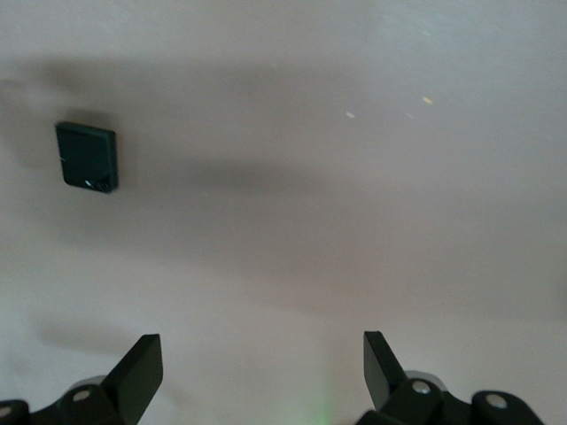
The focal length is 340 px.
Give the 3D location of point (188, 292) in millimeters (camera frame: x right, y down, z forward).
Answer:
(-150, 121, 526)

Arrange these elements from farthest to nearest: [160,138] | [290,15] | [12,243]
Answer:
[12,243]
[160,138]
[290,15]

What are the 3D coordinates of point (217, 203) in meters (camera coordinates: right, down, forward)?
(-0.089, -0.014, 0.449)

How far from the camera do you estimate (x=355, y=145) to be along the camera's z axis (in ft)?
1.272

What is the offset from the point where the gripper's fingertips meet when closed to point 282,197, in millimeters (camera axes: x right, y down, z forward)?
(6, -80, 267)

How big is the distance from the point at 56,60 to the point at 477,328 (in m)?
0.638

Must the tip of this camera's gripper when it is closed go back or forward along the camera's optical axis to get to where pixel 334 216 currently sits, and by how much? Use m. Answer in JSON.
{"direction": "forward", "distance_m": 0.266}

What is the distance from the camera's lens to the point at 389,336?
19.66 inches

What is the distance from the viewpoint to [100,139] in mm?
419

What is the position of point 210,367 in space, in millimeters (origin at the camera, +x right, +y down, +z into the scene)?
(-131, 266, 592)

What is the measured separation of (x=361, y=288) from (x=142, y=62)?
391 mm

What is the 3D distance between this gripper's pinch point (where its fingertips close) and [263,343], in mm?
410

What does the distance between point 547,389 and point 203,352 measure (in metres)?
0.526

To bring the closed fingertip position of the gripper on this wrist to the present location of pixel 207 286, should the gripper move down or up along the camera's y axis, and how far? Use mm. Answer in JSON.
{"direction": "down", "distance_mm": 49}

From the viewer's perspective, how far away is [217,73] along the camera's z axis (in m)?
0.378

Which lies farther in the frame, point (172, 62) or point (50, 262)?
point (50, 262)

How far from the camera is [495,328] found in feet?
1.519

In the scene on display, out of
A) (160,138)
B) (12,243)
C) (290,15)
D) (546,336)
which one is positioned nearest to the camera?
(290,15)

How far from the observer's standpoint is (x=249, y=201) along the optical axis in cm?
44.0

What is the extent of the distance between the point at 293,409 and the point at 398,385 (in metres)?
0.575

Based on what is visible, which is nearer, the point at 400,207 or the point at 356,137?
the point at 356,137

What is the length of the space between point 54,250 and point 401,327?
541mm

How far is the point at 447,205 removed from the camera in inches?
15.76

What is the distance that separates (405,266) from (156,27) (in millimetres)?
407

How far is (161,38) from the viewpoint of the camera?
1.218ft

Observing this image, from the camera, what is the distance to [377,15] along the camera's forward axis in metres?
0.330
